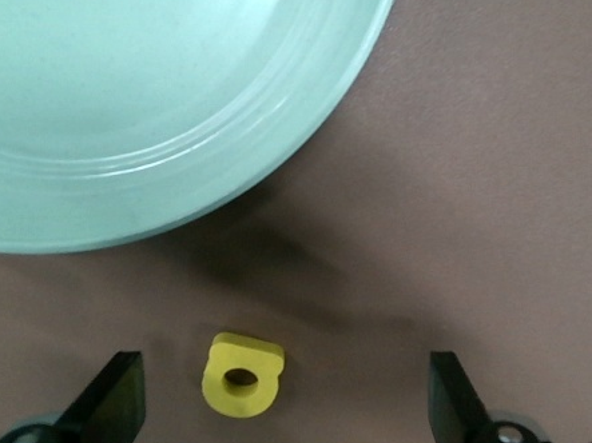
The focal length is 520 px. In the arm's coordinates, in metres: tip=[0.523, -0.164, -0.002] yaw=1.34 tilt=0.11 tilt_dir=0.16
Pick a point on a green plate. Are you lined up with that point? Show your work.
Green plate: pixel (126, 24)
Spot straight below the gripper: (287, 364)
Gap right in the image ≈ -0.043 m
Gap up in the image ≈ 0.106 m
Image right, in the arm's axes = (cos(yaw), sin(yaw)) = (cos(1.34), sin(1.34)) = (0.229, 0.973)
Image up, in the arm's axes = (-sin(yaw), cos(yaw)) = (-0.973, 0.229)
Move = gap right × image right + gap up × image up = -0.043 × (0.229, 0.973) + 0.106 × (-0.973, 0.229) = (-0.113, -0.018) m
New position = tip + move = (0.523, -0.164) + (-0.113, -0.018) = (0.410, -0.182) m
Distance to move = √((-0.113)² + (-0.018)²) = 0.114 m
Lined up (within 0.02 m)? 0.114 ≥ 0.02, so no
